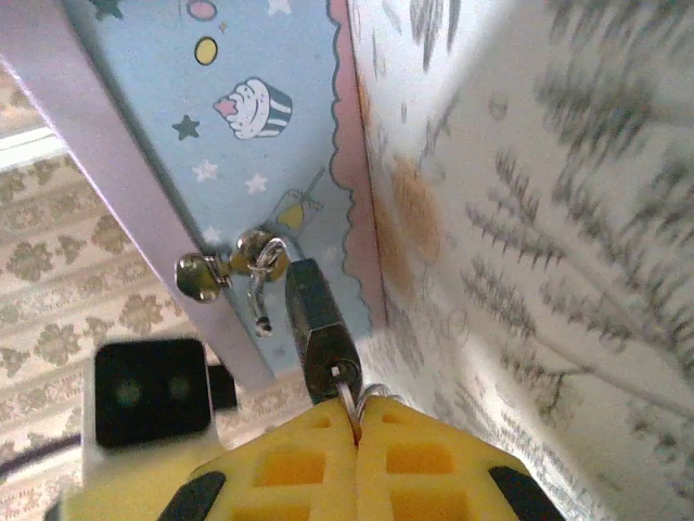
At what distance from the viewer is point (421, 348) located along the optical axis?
15.6 cm

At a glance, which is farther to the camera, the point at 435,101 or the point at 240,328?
the point at 240,328

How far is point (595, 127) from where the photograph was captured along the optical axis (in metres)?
0.04

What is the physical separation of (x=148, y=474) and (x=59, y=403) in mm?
746

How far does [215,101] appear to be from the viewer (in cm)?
10.7

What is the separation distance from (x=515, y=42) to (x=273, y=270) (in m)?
0.10

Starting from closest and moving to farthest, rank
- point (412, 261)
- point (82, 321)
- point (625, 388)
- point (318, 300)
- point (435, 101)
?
point (625, 388) < point (435, 101) < point (318, 300) < point (412, 261) < point (82, 321)

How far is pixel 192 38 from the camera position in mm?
96

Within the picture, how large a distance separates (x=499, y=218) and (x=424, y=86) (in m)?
0.03

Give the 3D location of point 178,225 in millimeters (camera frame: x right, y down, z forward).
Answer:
(-50, -10, 123)

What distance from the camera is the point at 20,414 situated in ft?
2.17

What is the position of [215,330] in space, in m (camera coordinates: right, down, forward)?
(-0.050, 0.026, 0.155)

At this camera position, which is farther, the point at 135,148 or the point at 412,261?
the point at 412,261

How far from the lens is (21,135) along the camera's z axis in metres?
0.67

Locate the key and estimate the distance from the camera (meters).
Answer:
[345,390], 0.091 meters

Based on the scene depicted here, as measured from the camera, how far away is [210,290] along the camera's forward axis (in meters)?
0.14

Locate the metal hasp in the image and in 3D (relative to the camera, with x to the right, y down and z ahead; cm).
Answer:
(206, 277), at (-4.5, 0.5, 13.3)

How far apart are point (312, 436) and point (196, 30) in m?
0.09

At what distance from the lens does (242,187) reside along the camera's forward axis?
0.12 metres
